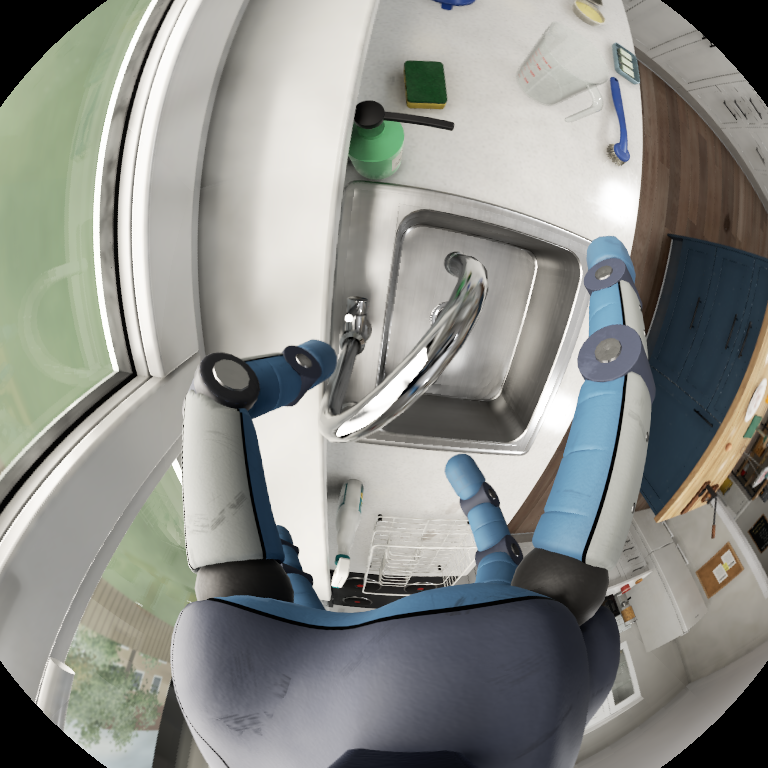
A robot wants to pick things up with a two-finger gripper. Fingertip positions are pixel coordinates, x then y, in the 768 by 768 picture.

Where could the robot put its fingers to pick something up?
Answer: [[399, 86], [449, 88]]

